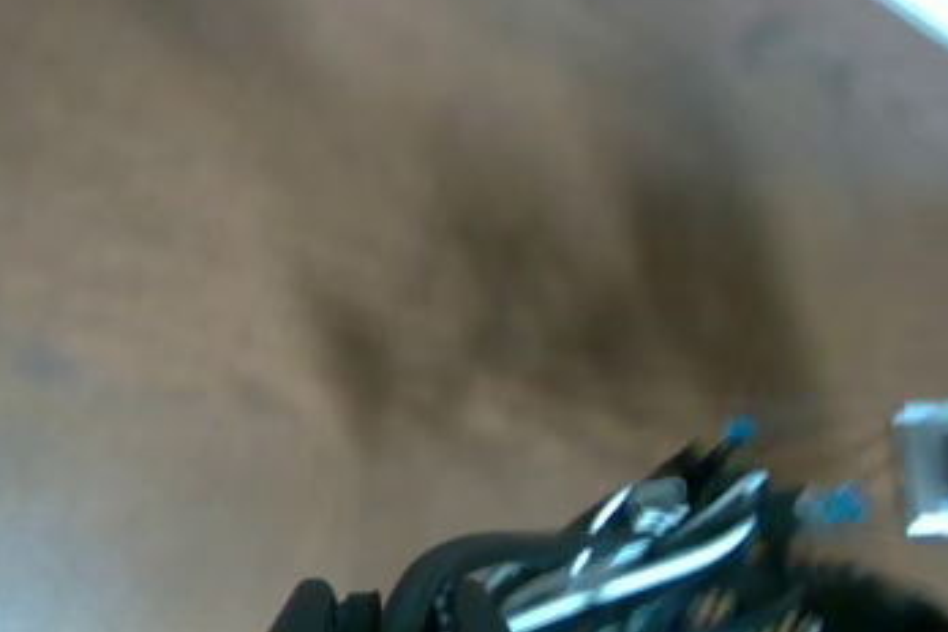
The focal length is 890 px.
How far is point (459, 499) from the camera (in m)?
0.42
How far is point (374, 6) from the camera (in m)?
0.40
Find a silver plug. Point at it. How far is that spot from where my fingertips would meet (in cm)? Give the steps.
Where the fingertips would meet: pixel (378, 630), depth ~ 9.5 cm
Silver plug: pixel (941, 459), depth ~ 26.7 cm
Forward = object depth - fingertip depth = 26.7 - 9.5 = 17.2 cm
Right of the fingertips ~ 16.9 cm
Down from the fingertips ~ 1.0 cm
Distance = sqrt(forward**2 + right**2 + down**2) = sqrt(17.2**2 + 16.9**2 + 1.0**2) = 24.1 cm
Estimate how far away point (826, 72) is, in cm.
58.4
